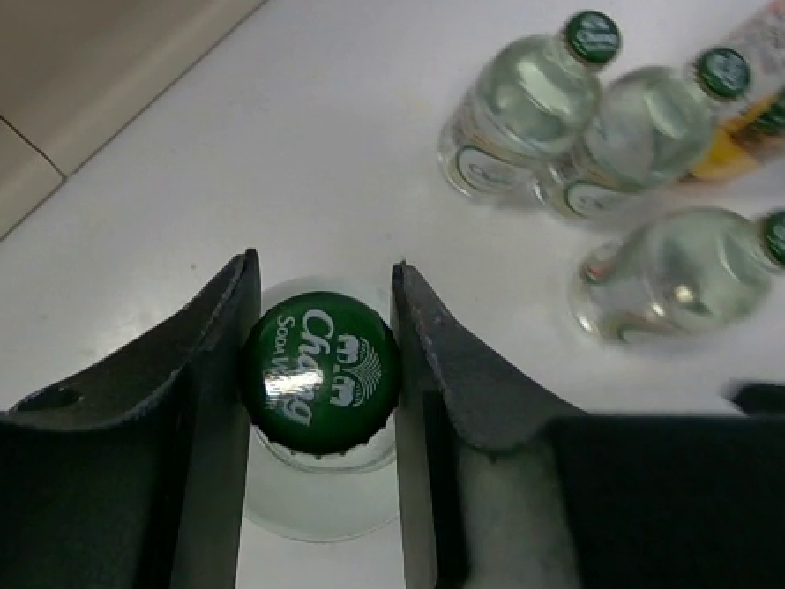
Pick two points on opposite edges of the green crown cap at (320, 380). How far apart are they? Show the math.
Actual span ≈ 2.7 cm
Edge pixels: (320, 291), (320, 454)
Span in the image = 454 − 291 = 163 px
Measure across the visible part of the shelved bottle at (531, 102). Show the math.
Actual span ≈ 6.0 cm
Edge pixels: (483, 69), (578, 134)
Span in the image = √((578 − 483)² + (134 − 69)²) = 115 px
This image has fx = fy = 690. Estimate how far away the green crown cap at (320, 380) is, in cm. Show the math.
Distance = focal length × actual span ÷ span in the image = 690 × 2.7 ÷ 163 = 11.4 cm
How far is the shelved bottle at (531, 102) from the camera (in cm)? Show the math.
Distance = focal length × actual span ÷ span in the image = 690 × 6.0 ÷ 115 = 36.0 cm
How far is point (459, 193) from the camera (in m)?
0.462
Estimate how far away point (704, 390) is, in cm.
44.9
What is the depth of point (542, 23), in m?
0.515
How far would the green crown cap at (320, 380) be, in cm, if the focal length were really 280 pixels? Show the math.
Distance = focal length × actual span ÷ span in the image = 280 × 2.7 ÷ 163 = 4.6 cm
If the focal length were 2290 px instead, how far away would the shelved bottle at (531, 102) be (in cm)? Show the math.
Distance = focal length × actual span ÷ span in the image = 2290 × 6.0 ÷ 115 = 119.5 cm
